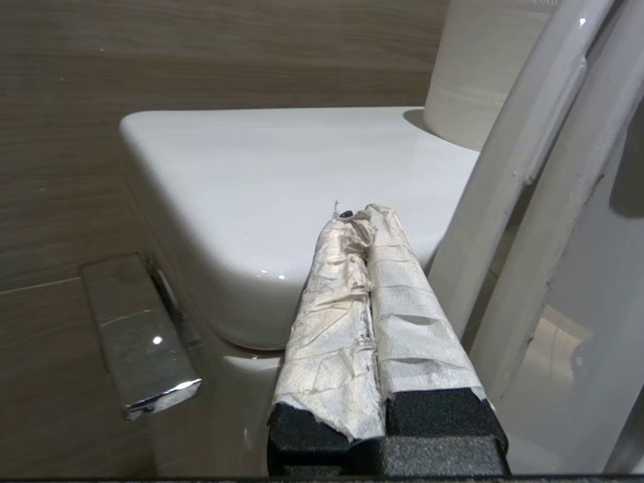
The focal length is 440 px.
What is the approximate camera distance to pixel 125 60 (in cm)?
32.2

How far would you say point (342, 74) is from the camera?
0.443 metres

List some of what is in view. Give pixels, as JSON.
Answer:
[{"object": "raised lid", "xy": [485, 197]}]

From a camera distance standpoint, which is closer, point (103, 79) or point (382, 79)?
point (103, 79)

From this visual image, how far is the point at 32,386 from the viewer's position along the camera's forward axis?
0.397 meters

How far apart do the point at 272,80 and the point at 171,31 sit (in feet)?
0.323

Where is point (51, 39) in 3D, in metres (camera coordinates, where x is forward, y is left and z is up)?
(0.290, 0.182, 0.136)

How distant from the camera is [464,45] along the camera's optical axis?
0.842 ft

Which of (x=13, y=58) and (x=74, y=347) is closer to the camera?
(x=13, y=58)

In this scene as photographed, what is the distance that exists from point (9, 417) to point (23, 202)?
0.218m

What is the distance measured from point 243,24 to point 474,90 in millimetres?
206

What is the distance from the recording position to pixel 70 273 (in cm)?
36.9

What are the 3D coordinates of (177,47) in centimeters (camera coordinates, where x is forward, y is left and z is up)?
(33.9, 11.3, 15.1)

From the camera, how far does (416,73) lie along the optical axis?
0.505 meters

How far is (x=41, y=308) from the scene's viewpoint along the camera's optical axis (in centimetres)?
36.9

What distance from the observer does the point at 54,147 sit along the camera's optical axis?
319 mm

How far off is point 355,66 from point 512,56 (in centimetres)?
23.0
